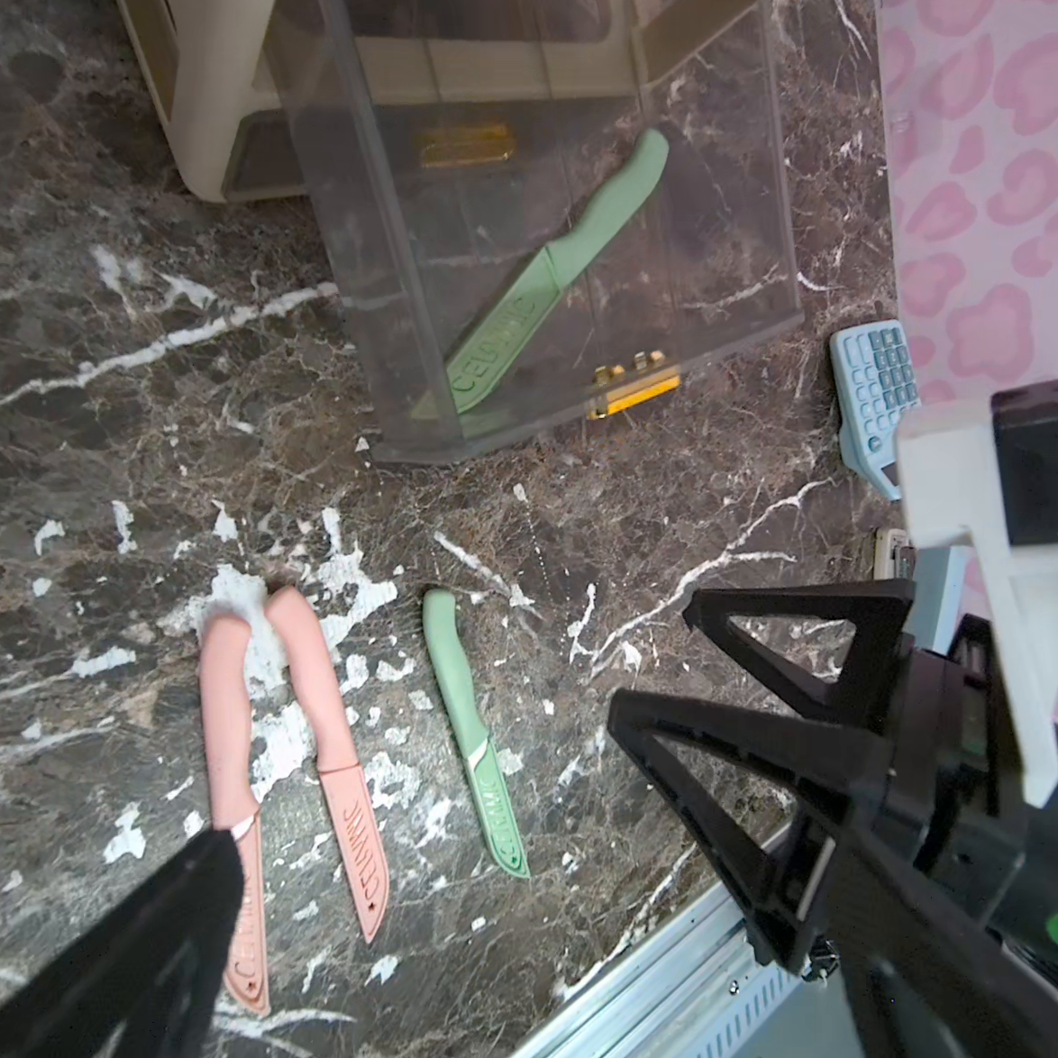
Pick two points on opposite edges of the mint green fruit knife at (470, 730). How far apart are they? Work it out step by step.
Real size ≈ 16.5 cm
Edges: (432, 590), (511, 874)
Apparent size = √((511 - 432)² + (874 - 590)²) = 295 px
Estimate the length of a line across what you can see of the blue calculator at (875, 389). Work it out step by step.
Real size ≈ 15.1 cm
Edges: (868, 324), (888, 497)
Apparent size = √((888 - 868)² + (497 - 324)²) = 174 px
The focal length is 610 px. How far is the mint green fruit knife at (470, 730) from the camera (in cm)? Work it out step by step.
Depth = focal length × real size / apparent size = 610 × 16.5 / 295 = 34.1 cm
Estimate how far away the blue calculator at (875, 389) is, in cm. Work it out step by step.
Depth = focal length × real size / apparent size = 610 × 15.1 / 174 = 52.9 cm
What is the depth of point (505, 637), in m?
0.347
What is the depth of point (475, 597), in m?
0.336
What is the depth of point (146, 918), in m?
0.074
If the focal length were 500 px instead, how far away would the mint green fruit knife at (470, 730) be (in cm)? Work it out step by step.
Depth = focal length × real size / apparent size = 500 × 16.5 / 295 = 28.0 cm
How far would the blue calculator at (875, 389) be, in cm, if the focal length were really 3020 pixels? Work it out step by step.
Depth = focal length × real size / apparent size = 3020 × 15.1 / 174 = 262.1 cm
